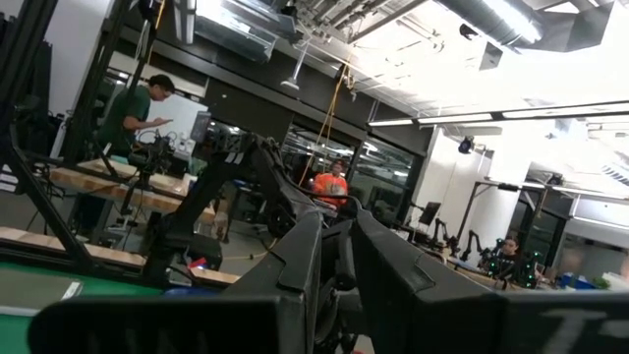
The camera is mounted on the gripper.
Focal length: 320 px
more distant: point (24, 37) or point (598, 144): point (598, 144)
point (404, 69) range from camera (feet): 13.1
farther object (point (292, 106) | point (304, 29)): point (292, 106)
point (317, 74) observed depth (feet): 15.9
